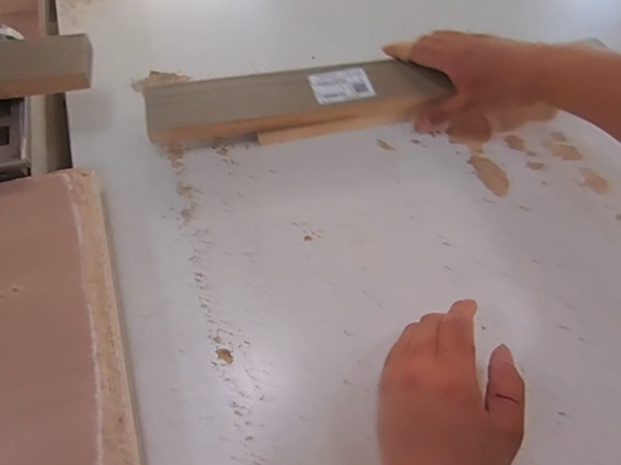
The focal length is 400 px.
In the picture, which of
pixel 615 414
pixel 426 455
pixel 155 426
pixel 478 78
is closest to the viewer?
pixel 426 455

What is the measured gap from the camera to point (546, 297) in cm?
36.9

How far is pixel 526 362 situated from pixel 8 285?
0.411 metres

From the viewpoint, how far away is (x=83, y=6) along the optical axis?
487mm

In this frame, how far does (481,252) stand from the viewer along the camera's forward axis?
384 millimetres

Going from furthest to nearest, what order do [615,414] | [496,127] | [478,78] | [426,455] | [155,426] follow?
[496,127] → [478,78] → [615,414] → [155,426] → [426,455]

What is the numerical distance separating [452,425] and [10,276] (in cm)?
32.4

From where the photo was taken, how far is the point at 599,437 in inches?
12.50

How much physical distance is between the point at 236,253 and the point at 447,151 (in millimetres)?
249

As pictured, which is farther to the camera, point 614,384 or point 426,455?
point 614,384

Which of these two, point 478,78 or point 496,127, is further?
point 496,127

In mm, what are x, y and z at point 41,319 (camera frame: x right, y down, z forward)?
(-195, 63, 284)

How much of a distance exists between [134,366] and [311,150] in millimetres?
260

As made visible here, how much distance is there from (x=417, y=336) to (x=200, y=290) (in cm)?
17.9

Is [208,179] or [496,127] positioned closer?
[208,179]

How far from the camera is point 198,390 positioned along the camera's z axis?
0.306 metres

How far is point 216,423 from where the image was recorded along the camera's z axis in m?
0.297

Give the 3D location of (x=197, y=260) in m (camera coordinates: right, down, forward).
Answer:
(-0.100, 0.025, 0.355)

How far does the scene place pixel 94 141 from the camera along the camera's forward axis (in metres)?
0.399

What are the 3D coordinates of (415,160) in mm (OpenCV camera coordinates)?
(109, -76, 430)

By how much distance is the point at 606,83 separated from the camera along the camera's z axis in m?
0.348

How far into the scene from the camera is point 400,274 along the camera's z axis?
1.213 feet

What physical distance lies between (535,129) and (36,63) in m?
0.507
